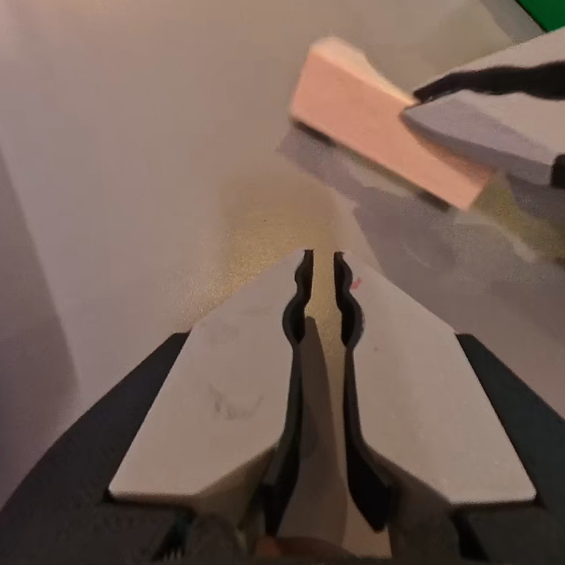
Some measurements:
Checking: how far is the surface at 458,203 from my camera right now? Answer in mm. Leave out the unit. 182
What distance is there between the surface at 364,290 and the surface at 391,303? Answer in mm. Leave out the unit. 8
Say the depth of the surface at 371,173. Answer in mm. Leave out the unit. 211
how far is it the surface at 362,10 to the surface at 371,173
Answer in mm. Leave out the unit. 125
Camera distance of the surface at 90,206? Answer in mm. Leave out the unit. 175
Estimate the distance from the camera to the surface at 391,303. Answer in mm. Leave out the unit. 103
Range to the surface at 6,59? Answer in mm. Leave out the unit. 196
